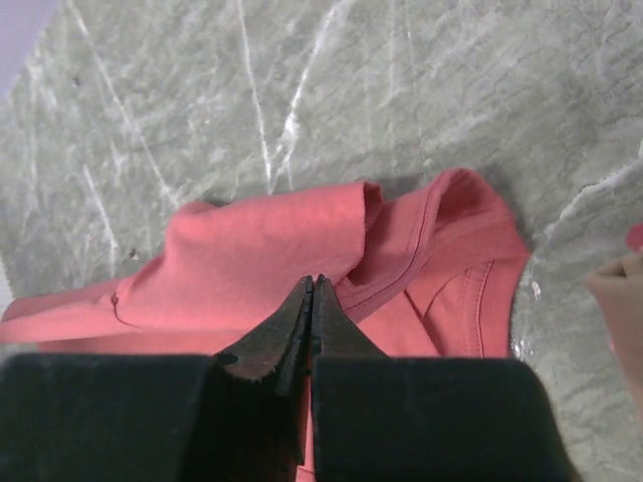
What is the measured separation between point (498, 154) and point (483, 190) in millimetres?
22

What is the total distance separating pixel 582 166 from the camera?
7.47 inches

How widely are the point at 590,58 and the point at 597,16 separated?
18mm

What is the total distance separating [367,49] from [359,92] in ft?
0.084

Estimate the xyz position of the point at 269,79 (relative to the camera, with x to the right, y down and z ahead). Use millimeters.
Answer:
(-43, -115, 284)

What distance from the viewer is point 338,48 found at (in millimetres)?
252

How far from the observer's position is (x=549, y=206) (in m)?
0.199

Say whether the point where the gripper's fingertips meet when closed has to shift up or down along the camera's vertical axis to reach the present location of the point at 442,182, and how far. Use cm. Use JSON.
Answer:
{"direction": "up", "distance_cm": 4.7}

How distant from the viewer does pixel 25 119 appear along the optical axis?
0.497 meters

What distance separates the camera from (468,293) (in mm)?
221

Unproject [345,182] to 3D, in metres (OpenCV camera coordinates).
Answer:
(0.010, -0.037, 0.261)

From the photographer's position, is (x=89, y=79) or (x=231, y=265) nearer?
(x=231, y=265)

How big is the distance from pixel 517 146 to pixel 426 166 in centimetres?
4.9

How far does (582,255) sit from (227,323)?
213mm

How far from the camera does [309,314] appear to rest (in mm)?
108

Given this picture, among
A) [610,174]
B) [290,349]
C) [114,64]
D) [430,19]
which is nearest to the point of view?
[290,349]

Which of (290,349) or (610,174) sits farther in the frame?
(610,174)

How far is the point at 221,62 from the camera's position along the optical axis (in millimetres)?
307

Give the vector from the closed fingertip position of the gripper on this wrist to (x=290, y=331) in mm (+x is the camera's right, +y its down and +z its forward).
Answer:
(-4, 3, -56)

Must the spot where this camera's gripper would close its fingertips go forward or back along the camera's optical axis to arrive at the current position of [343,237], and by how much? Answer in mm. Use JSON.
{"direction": "forward", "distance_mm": 78}

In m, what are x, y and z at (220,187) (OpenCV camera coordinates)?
(-0.089, -0.042, 0.324)

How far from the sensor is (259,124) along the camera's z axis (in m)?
0.294

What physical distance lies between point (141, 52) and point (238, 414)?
39.9 centimetres

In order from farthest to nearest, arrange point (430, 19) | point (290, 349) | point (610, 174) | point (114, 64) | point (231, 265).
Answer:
point (114, 64) → point (231, 265) → point (430, 19) → point (610, 174) → point (290, 349)

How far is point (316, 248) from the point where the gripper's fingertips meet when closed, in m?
0.089

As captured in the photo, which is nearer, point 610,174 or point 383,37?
point 610,174

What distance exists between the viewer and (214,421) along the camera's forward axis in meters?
0.037
